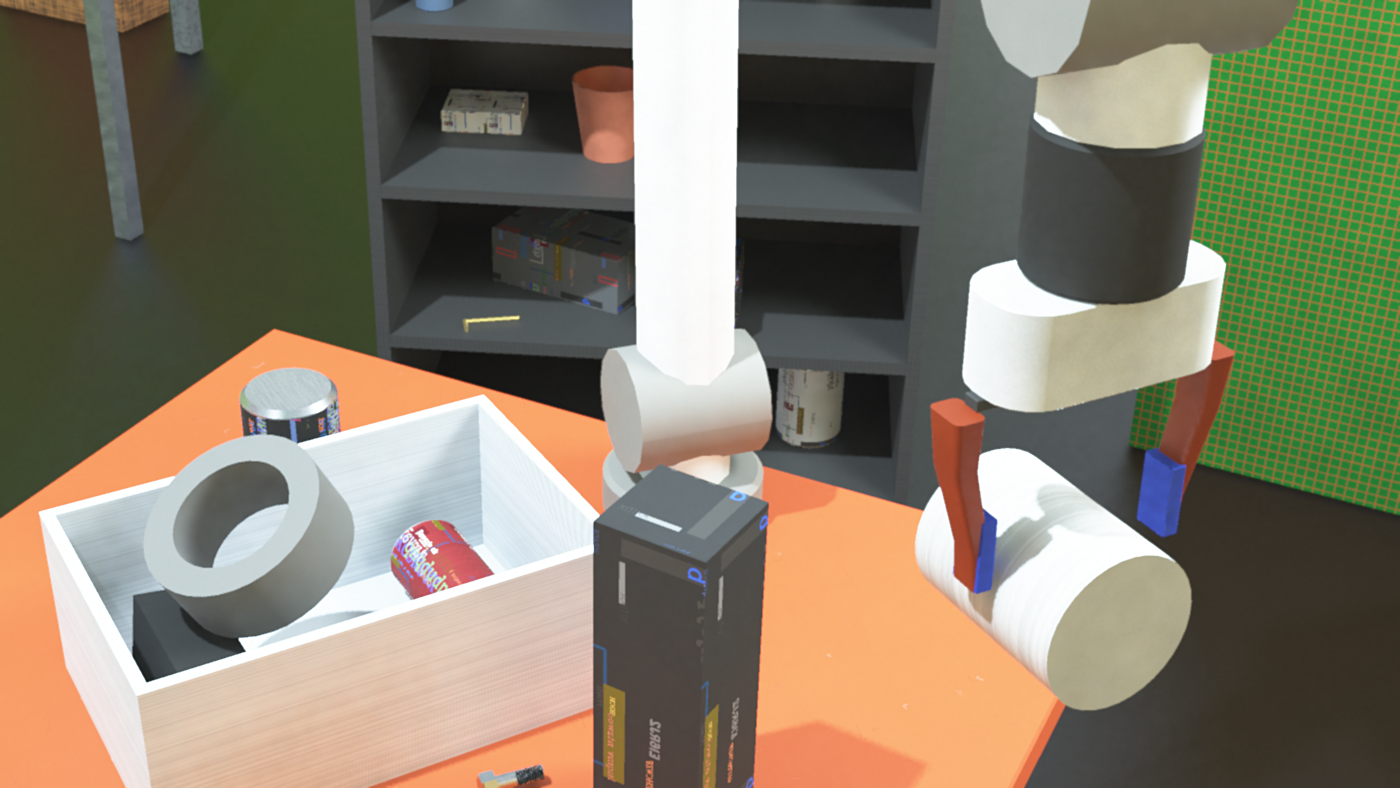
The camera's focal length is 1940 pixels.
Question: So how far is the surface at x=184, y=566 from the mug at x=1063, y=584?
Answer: approx 54.4 centimetres

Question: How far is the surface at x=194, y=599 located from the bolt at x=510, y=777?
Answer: Estimated: 21.3 centimetres.

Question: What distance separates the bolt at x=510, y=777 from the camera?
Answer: Maybe 115.6 centimetres.

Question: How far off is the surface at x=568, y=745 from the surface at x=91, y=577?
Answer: Close to 32.0 centimetres.

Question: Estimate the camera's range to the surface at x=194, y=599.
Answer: It's 112.2 centimetres away.

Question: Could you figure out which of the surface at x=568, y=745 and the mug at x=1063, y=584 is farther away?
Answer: The surface at x=568, y=745, by depth.

